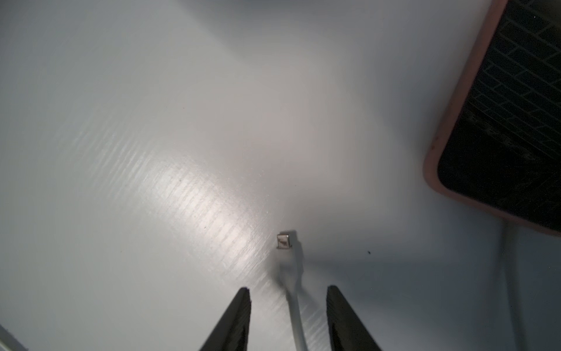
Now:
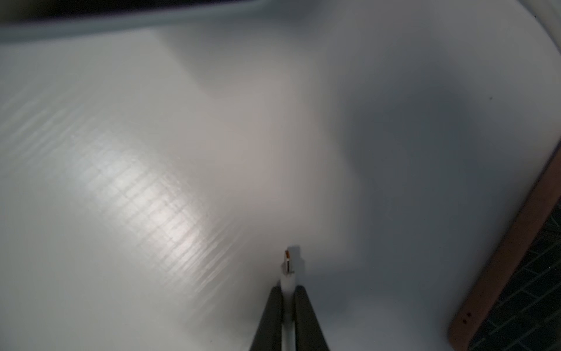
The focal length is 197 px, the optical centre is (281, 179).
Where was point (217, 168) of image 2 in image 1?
[165, 26]
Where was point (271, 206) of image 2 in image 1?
[211, 52]
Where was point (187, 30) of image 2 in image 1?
out of view
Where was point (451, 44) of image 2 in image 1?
out of view
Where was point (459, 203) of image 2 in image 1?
[402, 16]
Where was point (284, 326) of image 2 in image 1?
on the gripper
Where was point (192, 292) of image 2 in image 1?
[164, 134]
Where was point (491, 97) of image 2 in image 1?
out of view
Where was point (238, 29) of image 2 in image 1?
out of view
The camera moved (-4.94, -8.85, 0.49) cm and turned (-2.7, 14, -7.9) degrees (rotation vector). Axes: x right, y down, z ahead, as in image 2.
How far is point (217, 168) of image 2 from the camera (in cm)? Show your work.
Match in image 1: (165, 26)
Lens distortion: small, but non-square pixels can throw off triangulation
Estimated depth ≈ 8.2 cm
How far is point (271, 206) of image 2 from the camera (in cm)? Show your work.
Match in image 1: (211, 52)
Lens distortion: small, but non-square pixels can throw off triangulation
Estimated depth ≈ 9.0 cm
